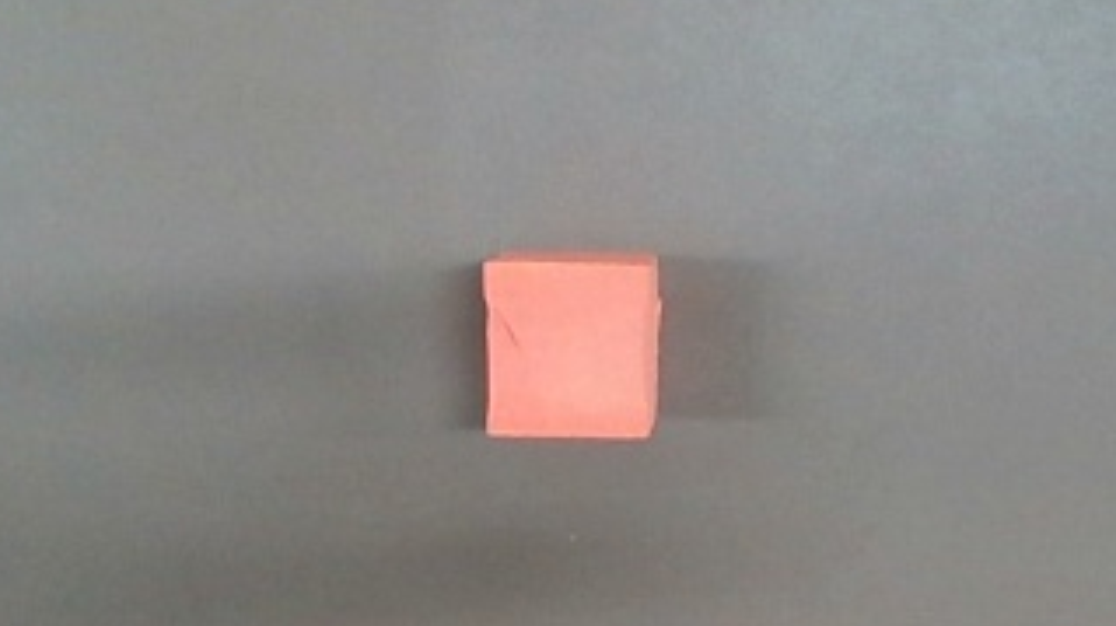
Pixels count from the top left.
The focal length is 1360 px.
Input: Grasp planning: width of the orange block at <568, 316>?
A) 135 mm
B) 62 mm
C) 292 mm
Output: B
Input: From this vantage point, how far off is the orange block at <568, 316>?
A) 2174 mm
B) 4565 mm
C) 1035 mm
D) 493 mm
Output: D
